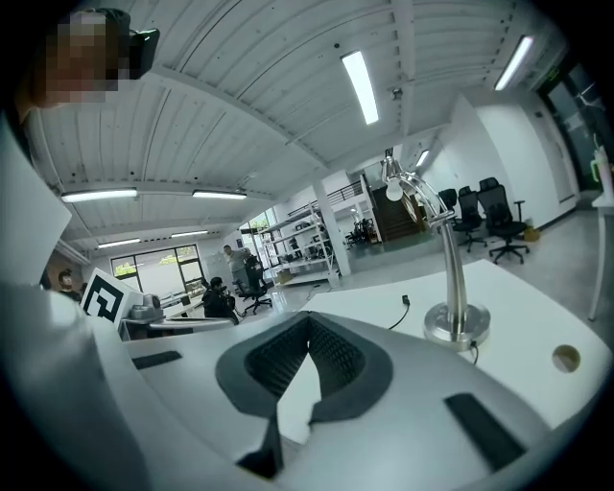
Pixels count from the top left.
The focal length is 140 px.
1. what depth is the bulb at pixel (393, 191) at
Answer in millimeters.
Looks like 363 millimeters.
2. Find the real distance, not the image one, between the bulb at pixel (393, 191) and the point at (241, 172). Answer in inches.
My estimate is 122.2 inches.
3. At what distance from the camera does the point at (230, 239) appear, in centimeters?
The point at (230, 239) sits about 485.8 centimeters away.
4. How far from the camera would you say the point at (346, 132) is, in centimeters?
The camera is 235.2 centimeters from the point at (346, 132).
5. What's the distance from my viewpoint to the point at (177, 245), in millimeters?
About 3815 millimeters from the camera.
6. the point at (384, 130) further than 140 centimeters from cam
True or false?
true
